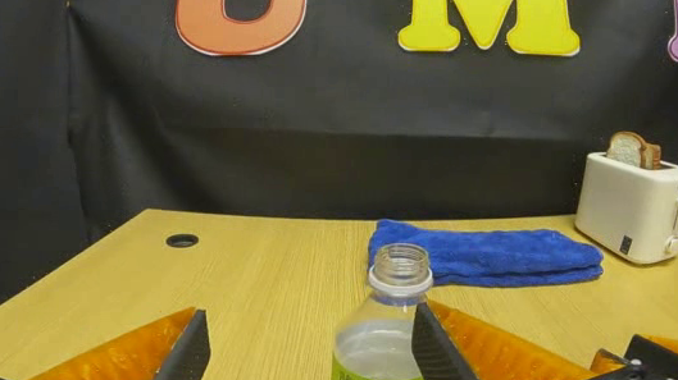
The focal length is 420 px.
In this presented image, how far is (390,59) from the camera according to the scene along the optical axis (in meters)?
0.647

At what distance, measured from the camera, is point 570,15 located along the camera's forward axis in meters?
0.584

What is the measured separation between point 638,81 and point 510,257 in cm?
49.4

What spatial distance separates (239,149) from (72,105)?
0.373 m

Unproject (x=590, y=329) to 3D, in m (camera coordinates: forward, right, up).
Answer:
(0.368, 0.277, -0.182)

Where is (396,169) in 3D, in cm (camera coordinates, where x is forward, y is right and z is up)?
(69.5, 9.9, 3.9)

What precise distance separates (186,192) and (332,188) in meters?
0.283

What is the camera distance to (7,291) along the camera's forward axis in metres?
0.571

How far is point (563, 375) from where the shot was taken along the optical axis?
0.301 ft

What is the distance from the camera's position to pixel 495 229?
68.0 cm

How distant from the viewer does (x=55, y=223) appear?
68.2 centimetres

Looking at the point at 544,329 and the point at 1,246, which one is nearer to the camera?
the point at 544,329

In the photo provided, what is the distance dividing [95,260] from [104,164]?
30.5 cm

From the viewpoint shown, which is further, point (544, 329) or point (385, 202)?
point (385, 202)

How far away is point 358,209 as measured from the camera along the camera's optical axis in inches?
28.83

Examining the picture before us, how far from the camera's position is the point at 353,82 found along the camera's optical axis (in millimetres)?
660

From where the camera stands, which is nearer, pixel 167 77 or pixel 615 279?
pixel 615 279
